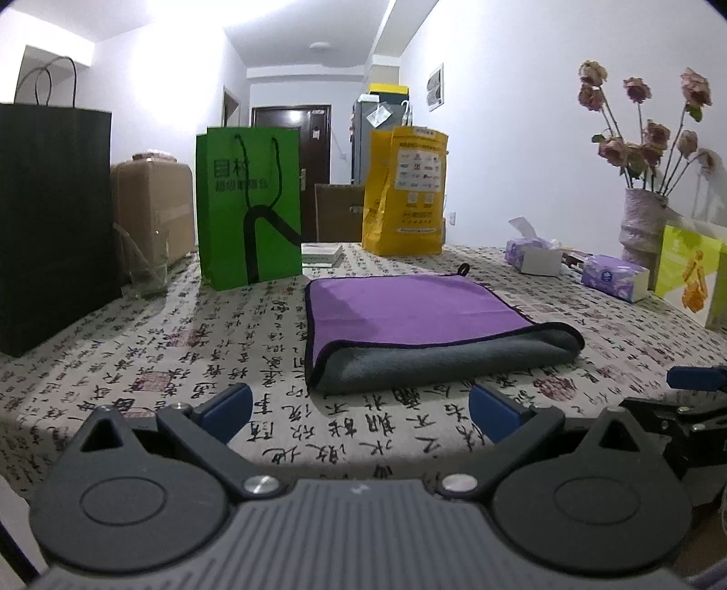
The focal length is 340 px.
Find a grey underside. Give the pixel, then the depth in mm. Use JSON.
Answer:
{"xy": [430, 361], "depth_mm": 293}

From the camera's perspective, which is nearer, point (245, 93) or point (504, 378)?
point (504, 378)

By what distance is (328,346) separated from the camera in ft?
0.93

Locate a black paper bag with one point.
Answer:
[49, 218]

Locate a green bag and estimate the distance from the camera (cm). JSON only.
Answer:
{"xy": [250, 204], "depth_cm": 52.7}

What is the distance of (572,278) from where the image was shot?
0.67m

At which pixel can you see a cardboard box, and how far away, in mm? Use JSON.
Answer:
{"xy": [154, 209], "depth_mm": 526}

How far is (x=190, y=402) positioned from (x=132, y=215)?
0.44 metres

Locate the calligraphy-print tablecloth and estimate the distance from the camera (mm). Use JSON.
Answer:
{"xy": [181, 354], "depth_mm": 321}

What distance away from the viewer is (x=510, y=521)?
0.04 metres

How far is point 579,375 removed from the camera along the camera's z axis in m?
0.29

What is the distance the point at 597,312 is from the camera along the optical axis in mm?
471

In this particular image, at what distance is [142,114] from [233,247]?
298.4 centimetres

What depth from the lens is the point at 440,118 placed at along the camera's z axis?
2283 mm

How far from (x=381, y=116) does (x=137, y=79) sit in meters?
2.45

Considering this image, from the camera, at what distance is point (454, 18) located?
66.61 inches

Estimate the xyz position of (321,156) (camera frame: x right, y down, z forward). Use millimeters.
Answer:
(-589, -2111, 4542)

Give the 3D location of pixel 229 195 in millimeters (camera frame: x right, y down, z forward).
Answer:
(-214, -174, 500)

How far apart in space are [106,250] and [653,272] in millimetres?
1132

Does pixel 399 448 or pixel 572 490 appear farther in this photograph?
pixel 399 448

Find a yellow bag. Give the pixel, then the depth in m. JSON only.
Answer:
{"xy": [404, 191], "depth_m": 0.737}

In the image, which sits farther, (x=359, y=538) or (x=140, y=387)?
(x=140, y=387)

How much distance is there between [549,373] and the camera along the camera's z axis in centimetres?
30.3
